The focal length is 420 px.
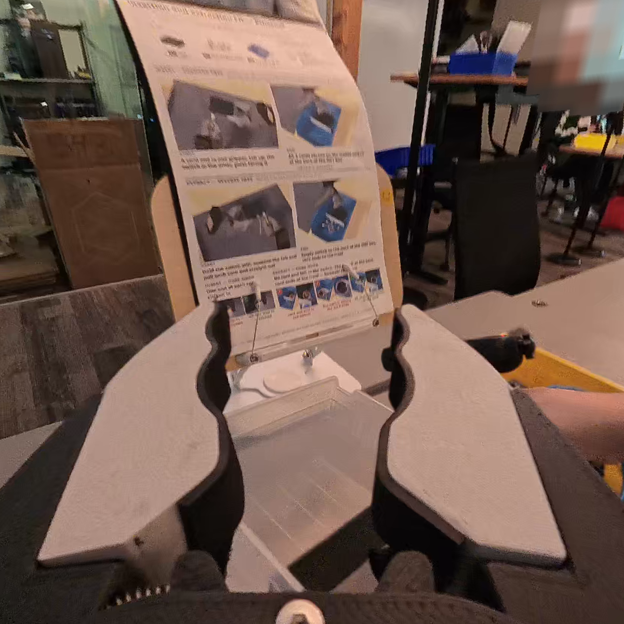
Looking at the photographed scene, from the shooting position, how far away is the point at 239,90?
507 mm

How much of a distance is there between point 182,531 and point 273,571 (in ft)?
1.11

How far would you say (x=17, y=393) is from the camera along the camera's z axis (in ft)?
5.73

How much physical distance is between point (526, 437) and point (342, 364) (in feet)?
2.20

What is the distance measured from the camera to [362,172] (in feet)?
1.92

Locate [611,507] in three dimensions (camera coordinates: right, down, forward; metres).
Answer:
(0.048, 0.032, 0.065)

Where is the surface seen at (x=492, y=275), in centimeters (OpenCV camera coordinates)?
(54.3, -10.5, 126.7)

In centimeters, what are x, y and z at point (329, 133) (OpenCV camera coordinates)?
(2.3, -23.1, 56.0)

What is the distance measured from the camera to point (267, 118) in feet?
1.70

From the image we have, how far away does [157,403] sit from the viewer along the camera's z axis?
8.7 centimetres

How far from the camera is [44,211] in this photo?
9.895 ft

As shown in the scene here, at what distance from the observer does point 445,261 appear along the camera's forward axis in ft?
10.55

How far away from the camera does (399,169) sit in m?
2.59

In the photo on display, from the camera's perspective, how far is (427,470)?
72 mm
